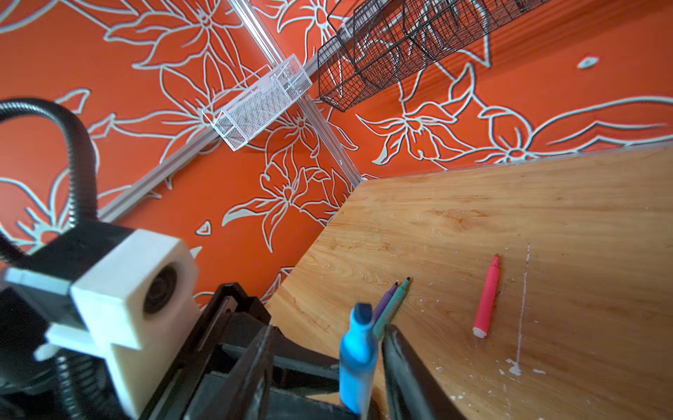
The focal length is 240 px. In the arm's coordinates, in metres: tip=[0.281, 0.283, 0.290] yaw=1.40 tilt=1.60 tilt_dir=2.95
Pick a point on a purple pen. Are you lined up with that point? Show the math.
Purple pen: pixel (386, 298)
Going straight down, the gripper lands: below the picture
Gap right in the picture: about -0.051 m
Gap up in the picture: about 0.250 m
Picture right, in the arm's axes = (cos(yaw), sin(yaw)) = (cos(1.40), sin(1.40)) = (0.170, 0.985)
Picture up, in the arm's axes = (-sin(yaw), cos(yaw)) = (-0.985, 0.170)
Move = gap right * picture right + gap up * picture up = -0.051 * (0.170, 0.985) + 0.250 * (-0.985, 0.170) = (-0.255, -0.008) m
Target = tip + move = (0.281, 0.283) + (-0.255, -0.008) = (0.026, 0.275) m
Length of the move = sqrt((-0.255)^2 + (-0.008)^2) = 0.255 m
Lined up (within 0.02 m)? 0.255 >= 0.02, so no
